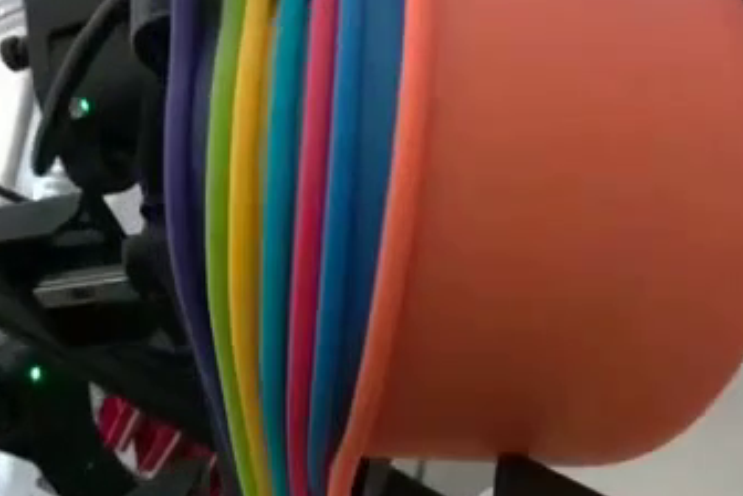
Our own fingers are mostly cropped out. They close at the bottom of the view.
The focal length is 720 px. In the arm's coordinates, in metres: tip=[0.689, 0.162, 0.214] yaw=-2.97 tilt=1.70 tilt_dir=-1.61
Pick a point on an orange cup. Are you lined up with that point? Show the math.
Orange cup: pixel (591, 195)
Spot straight below the gripper: (361, 477)
Error right in the image ≈ 0.046 m
Error up in the image ≈ -0.024 m, after correcting for the viewing angle (in raw pixels, the point is above the landing spot)
Image right, in the arm's axes = (cos(yaw), sin(yaw)) = (cos(-2.97), sin(-2.97)) = (-0.985, -0.171)
Image up, in the arm's axes = (-sin(yaw), cos(yaw)) = (0.171, -0.985)
Move = error right · image right + error up · image up = 0.046 · (-0.985, -0.171) + (-0.024) · (0.171, -0.985) = (-0.049, 0.016) m
New position = tip + move = (0.689, 0.162) + (-0.049, 0.016) = (0.640, 0.178) m
Distance to move = √((-0.049)² + 0.016²) = 0.052 m
Lined up (within 0.02 m)? 0.052 ≥ 0.02, so no
